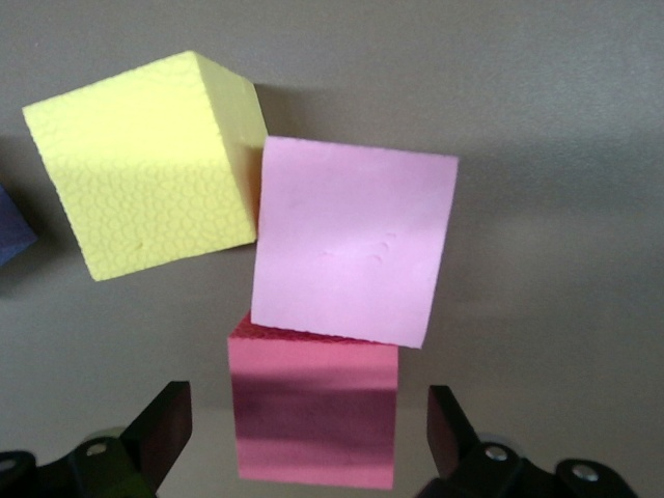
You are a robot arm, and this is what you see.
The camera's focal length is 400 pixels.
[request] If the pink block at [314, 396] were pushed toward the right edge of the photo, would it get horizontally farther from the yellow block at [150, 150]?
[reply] Yes
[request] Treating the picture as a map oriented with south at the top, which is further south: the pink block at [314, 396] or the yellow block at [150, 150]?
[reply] The yellow block
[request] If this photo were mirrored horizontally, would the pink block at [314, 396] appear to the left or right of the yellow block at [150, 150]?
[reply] Left
